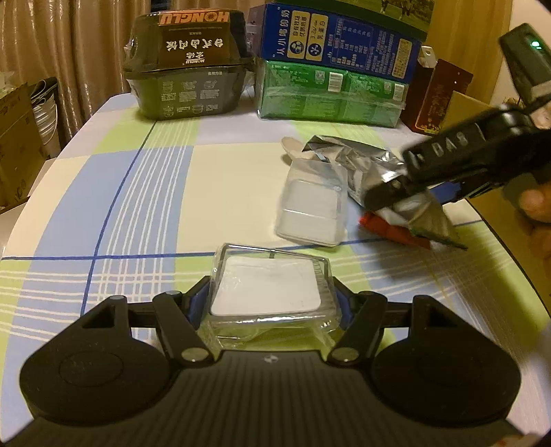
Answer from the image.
camera range to the green pack located at x=331, y=93:
14.3 inches.
the spot at pixel x=283, y=57 depth:
12.4 inches.
the black lidded food box located at x=186, y=69 camera range:
11.5 inches.
distance camera to the dark red box located at x=437, y=100:
15.1 inches.
